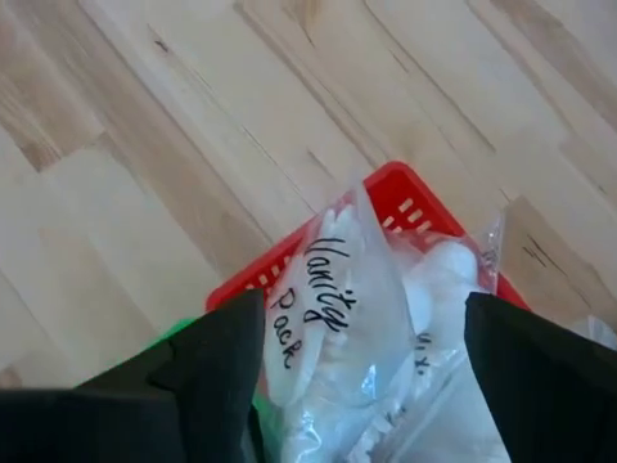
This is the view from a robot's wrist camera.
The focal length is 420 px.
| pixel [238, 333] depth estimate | 8.3 centimetres |
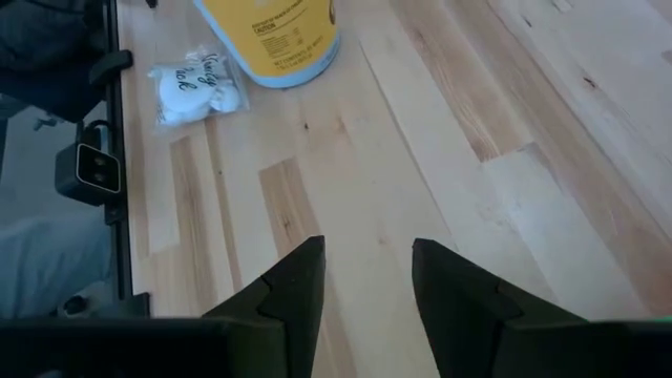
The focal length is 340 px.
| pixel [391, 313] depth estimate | 24.4 centimetres |
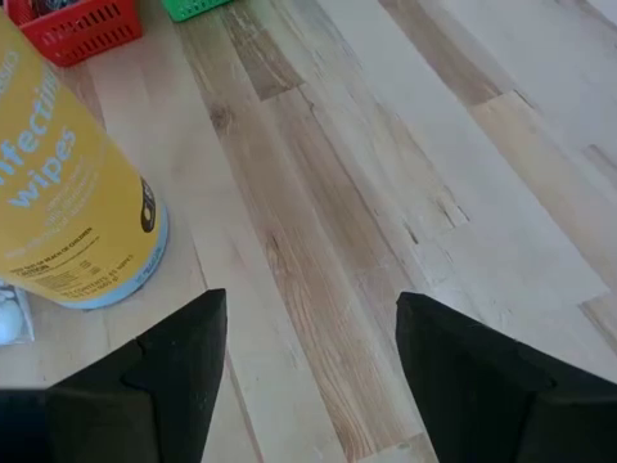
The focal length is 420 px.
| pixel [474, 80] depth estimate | 32.6 centimetres |
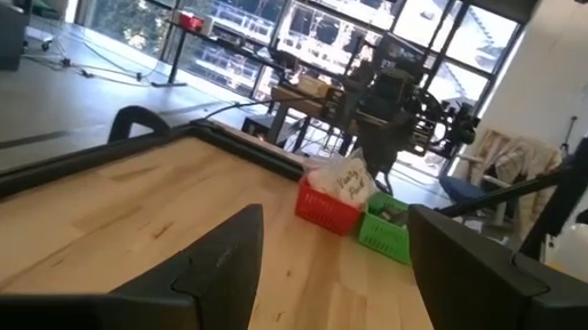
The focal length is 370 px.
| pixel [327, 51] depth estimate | 453.2 centimetres |
